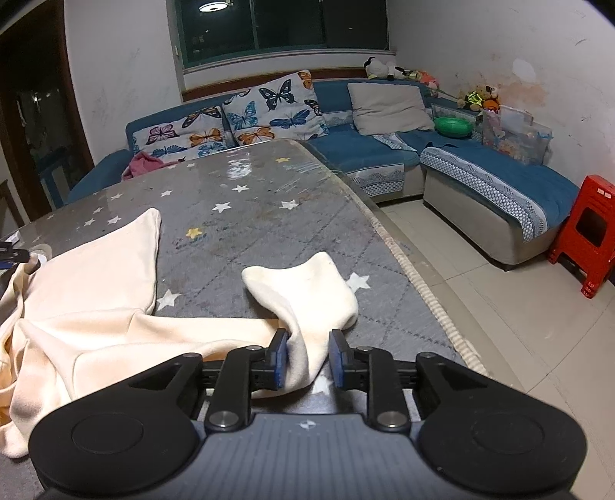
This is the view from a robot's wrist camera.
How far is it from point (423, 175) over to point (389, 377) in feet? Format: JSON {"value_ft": 5.4}
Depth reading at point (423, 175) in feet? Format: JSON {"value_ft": 4.9}
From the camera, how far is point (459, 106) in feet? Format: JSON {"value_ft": 5.3}
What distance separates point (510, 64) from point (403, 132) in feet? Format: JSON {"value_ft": 3.2}
